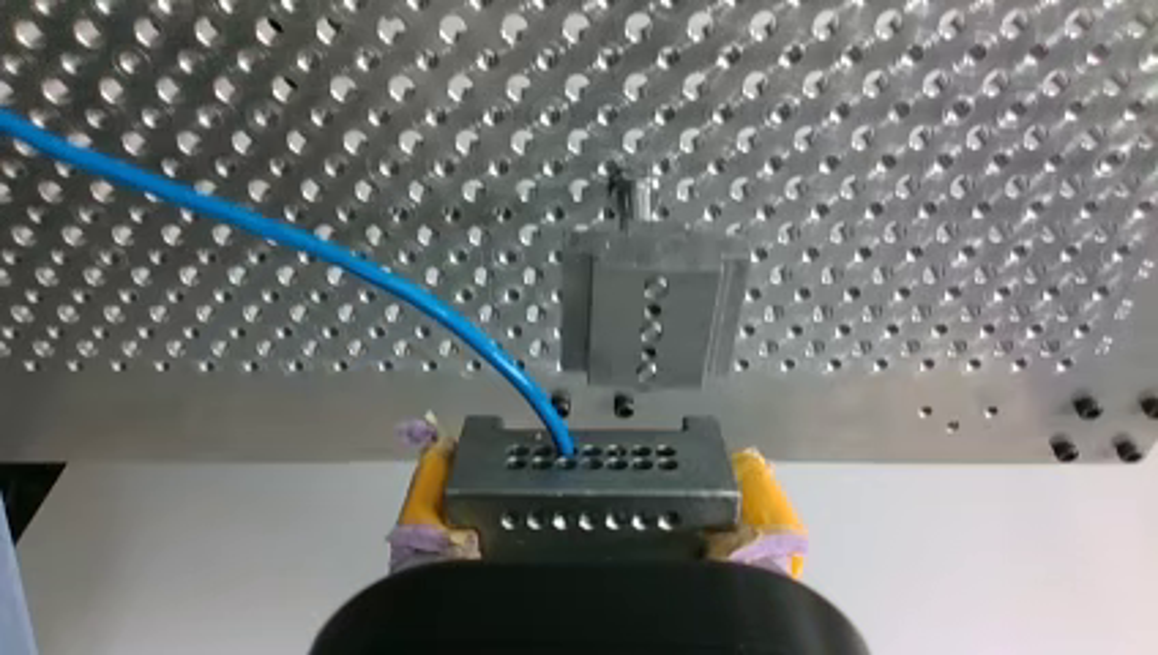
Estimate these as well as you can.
> Looking at this photo, what's the depth of the grey connector block at (654,277)?
1: 0.192 m 2: 0.123 m 3: 0.079 m 4: 0.298 m
1: 0.192 m
> How wide does the grey connector block at (654,277) measure?
1: 0.082 m 2: 0.043 m
2: 0.043 m
